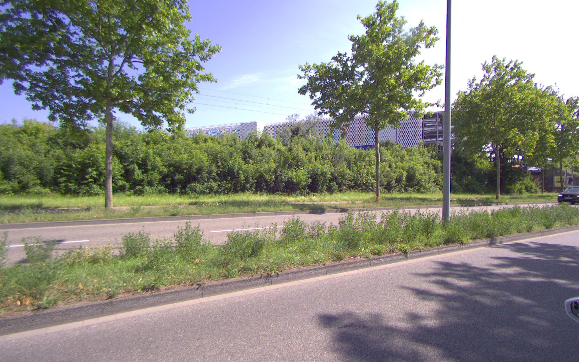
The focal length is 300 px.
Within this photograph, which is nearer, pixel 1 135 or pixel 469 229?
pixel 469 229

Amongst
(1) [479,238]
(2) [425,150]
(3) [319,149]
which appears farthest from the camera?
(2) [425,150]

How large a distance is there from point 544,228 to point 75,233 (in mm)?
13791

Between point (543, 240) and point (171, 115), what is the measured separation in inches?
560

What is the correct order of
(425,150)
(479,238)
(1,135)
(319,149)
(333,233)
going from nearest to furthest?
(333,233)
(479,238)
(1,135)
(319,149)
(425,150)

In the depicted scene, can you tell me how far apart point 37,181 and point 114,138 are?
21.2 ft

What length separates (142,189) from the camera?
857 inches

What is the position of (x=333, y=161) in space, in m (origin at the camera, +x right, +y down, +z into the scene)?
(4.91, -2.46, 34.65)

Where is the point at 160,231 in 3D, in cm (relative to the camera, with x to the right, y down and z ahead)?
(-368, 131, 832)

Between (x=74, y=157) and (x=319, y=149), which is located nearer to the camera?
(x=74, y=157)

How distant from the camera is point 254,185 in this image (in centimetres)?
2672

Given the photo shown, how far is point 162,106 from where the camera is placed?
12.6 m

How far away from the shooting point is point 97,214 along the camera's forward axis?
403 inches

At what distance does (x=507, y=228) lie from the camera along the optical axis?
330 inches

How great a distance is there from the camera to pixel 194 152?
24.8 metres

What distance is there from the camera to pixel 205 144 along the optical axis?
29453mm

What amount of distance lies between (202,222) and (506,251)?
8.58m

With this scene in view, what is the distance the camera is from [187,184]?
23.3 m

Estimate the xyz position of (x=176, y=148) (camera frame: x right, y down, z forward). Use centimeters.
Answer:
(-1043, -299, 2681)

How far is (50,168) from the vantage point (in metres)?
20.0

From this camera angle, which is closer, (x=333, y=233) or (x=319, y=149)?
(x=333, y=233)

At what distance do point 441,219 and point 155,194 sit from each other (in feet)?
59.7

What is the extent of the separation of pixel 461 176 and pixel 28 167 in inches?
1921
